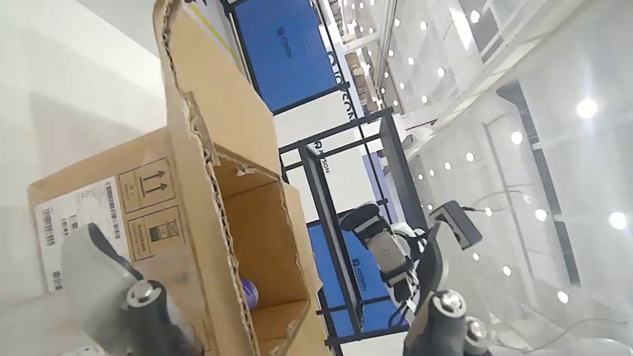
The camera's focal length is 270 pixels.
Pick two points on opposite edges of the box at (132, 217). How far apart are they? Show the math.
Real size ≈ 35.2 cm
Opposite edges: (40, 240), (283, 182)
Size in pixels = sqrt((283 - 40)^2 + (240 - 182)^2) = 250 px
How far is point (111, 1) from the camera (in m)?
1.387
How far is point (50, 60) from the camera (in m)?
0.286
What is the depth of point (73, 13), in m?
0.330
